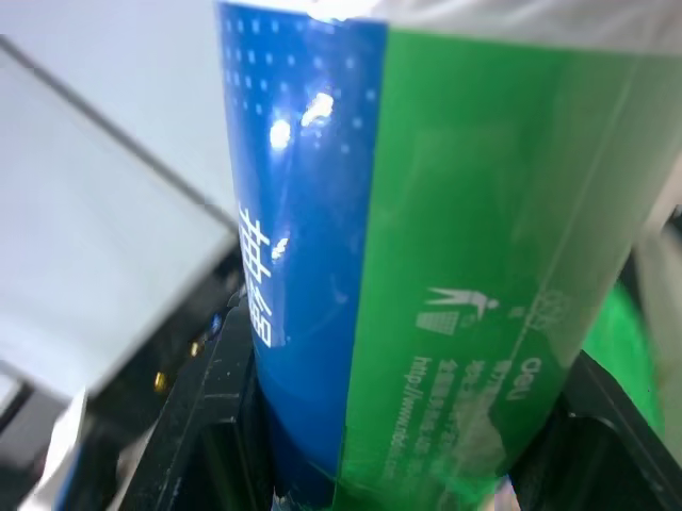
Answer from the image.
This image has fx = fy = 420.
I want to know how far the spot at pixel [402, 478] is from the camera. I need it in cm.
6

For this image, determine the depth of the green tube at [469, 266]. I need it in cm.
5

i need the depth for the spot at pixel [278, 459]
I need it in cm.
7

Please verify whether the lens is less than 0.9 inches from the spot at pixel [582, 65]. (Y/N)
N

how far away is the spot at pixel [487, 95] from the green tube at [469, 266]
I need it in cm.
2

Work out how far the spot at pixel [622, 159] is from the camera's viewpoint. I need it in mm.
48

